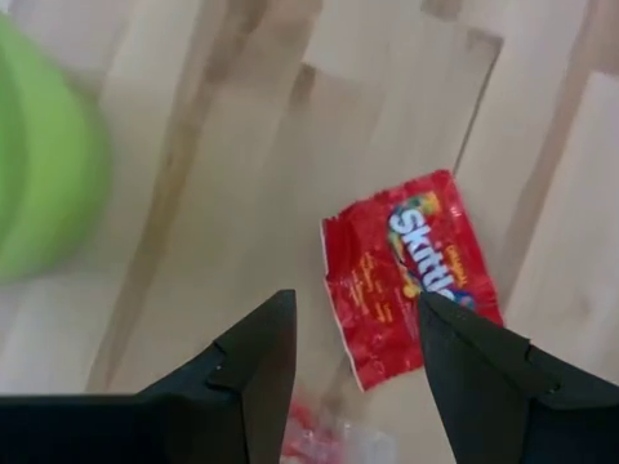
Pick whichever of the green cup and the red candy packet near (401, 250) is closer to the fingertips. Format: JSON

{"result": "red candy packet"}

